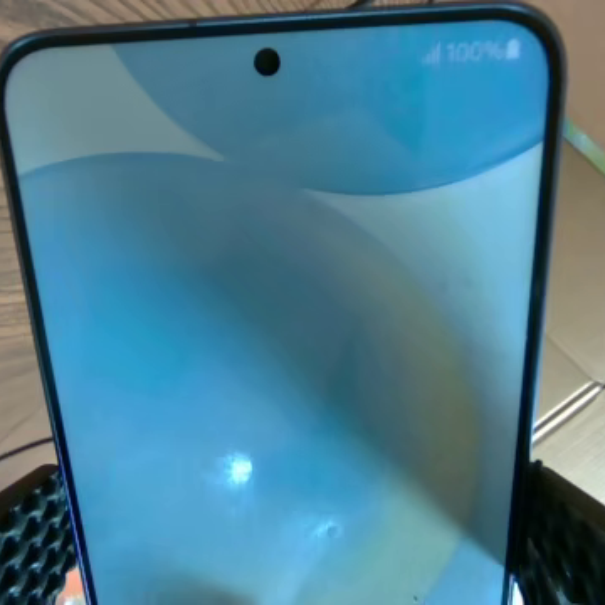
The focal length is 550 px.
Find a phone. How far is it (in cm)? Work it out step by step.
Pixel: (279, 170)
Opposite edges: (30, 311), (541, 303)
Size in the image = sqrt((541 - 30)^2 + (311 - 303)^2) = 511 px
Real size ≈ 6.9 cm
Depth = focal length * real size / size in the image = 550 * 6.9 / 511 = 7.4 cm
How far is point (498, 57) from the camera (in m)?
0.062
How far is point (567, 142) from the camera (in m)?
0.809
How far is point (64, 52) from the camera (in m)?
0.063
